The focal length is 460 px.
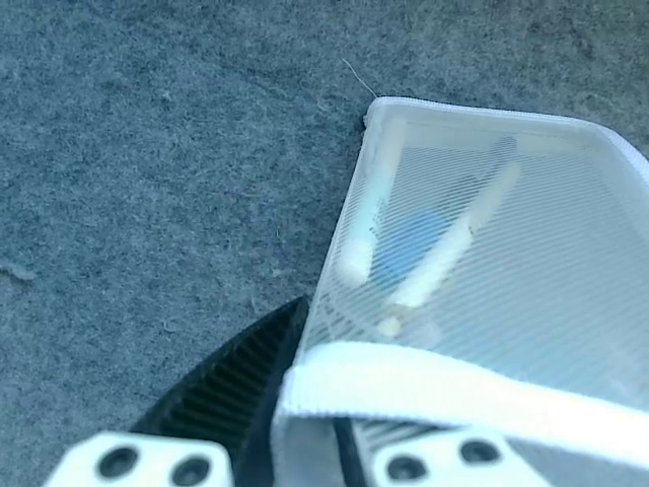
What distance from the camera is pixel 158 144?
0.26 m

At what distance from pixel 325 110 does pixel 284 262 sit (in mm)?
89

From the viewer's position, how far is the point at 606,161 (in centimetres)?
24.6

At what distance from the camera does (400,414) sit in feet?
0.28

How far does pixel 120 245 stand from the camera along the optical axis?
267mm

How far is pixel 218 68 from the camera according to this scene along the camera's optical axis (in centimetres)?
25.7

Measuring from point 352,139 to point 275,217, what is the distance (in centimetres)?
6.2

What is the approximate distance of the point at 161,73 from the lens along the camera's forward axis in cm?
25.9

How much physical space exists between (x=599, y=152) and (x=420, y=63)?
10.8 cm

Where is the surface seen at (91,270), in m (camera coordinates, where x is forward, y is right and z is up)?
(0.269, -0.136, -0.015)

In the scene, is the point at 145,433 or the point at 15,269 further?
the point at 15,269

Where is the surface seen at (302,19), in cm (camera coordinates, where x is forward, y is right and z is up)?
(25.5, -1.3, 12.5)

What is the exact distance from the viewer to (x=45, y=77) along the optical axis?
0.26 meters

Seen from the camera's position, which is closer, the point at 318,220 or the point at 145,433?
the point at 145,433

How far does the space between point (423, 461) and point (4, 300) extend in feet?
0.94

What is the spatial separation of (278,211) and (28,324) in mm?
163

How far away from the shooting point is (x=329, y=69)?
10.09 inches

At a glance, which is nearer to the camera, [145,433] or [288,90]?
[145,433]

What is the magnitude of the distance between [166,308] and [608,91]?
0.912 feet

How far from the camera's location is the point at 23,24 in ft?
0.85

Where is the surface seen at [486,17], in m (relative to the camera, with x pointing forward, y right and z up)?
(0.252, 0.088, 0.124)
